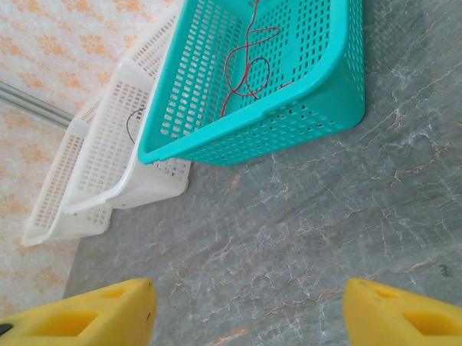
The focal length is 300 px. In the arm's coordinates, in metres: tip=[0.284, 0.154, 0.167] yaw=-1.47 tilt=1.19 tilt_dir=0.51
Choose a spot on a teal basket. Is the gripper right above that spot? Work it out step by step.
Teal basket: pixel (319, 46)
Where the gripper would land: (422, 327)
Offset right in the picture ≈ -0.021 m
Offset up in the picture ≈ 0.297 m
Picture right, in the arm's axes = (cos(yaw), sin(yaw)) = (cos(-1.47), sin(-1.47)) = (0.101, -0.995)
Picture up, in the arm's axes = (-sin(yaw), cos(yaw)) = (0.995, 0.101)
Move = offset right × picture right + offset up × picture up = -0.021 × (0.101, -0.995) + 0.297 × (0.995, 0.101) = (0.293, 0.051) m
New position = tip + move = (0.284, 0.154) + (0.293, 0.051) = (0.577, 0.205) m
Length of the move = √(0.293² + 0.051²) = 0.297 m
Lined up (within 0.02 m)? 0.297 ≥ 0.02, so no
